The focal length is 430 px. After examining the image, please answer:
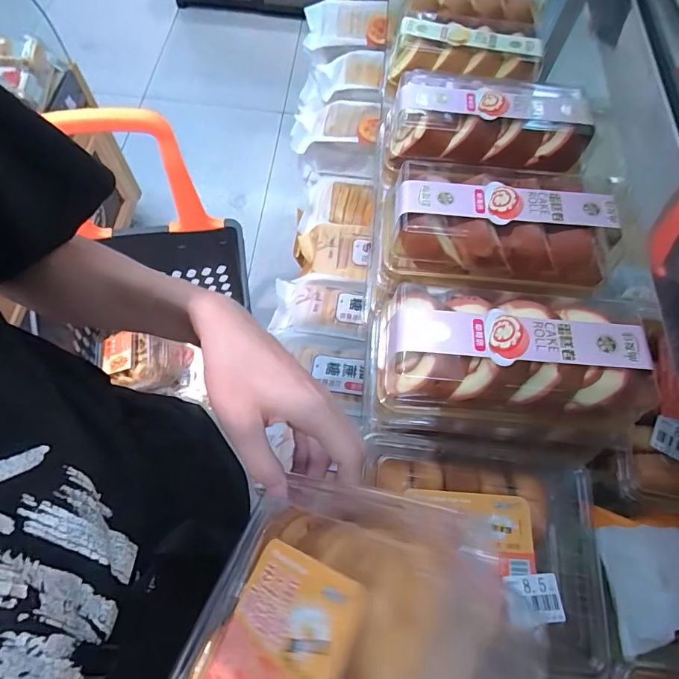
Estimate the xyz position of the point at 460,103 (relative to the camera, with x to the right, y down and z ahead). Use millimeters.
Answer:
(116, -226, 415)

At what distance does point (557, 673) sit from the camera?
29.1 centimetres

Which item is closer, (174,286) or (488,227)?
(174,286)

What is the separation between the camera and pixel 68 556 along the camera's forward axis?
9.68 inches

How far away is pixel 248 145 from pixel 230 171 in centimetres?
12.0

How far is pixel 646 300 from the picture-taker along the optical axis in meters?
0.404

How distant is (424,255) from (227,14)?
2.209 m

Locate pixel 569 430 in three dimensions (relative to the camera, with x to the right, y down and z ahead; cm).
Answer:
(18.5, 7.3, 34.9)

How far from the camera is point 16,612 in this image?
0.659 feet

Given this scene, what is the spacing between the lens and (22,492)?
223mm

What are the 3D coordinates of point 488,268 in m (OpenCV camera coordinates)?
(0.130, -0.062, 0.379)

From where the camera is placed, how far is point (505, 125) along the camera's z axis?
41.0cm

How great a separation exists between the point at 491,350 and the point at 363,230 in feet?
1.591

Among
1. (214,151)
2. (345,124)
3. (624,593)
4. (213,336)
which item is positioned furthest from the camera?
(214,151)

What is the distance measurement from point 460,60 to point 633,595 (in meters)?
0.605

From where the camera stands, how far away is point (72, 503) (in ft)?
0.805

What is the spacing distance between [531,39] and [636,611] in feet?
2.072

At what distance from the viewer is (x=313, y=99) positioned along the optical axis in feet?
2.896

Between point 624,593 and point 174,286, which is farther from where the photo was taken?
point 624,593

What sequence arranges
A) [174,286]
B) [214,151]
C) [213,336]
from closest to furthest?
[213,336] → [174,286] → [214,151]

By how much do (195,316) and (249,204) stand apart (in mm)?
1513

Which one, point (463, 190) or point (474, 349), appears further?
point (463, 190)

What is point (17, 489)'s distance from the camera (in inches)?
8.67
